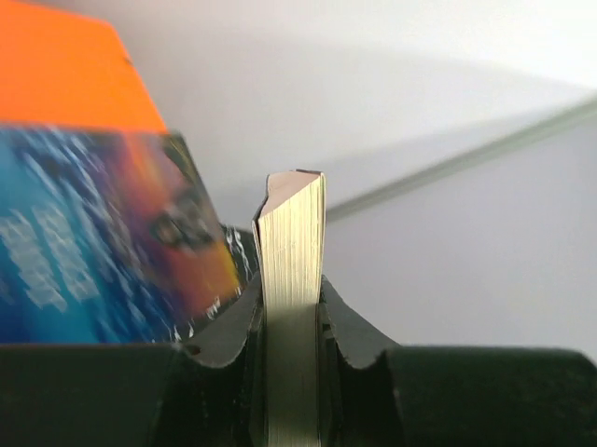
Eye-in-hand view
Question: Which object lies further away from the lens, pixel <16, 105> or the blue book at pixel <293, 251>?
Answer: pixel <16, 105>

Question: Say how far pixel <355, 222> is from pixel <97, 171>. Report lengths in cm.
Answer: 83.8

Question: Depth ordering question: pixel <336, 219> in front of the shelf at pixel <56, 64> relative to the camera?
Answer: Nope

Question: Answer this for the image: pixel <355, 222> closer to the camera than pixel <97, 171>?
Answer: Nope

Question: Please tell me the depth of pixel <440, 280> as seen from the camera. Report lengths in cm.
Answer: 88.2

Question: I'm checking: pixel <427, 46> further than 20 cm from the camera?
Answer: Yep

Question: How far apart, point to point, are pixel <336, 219> and the blue book at pixel <293, 251> (cm)?
Answer: 94.0

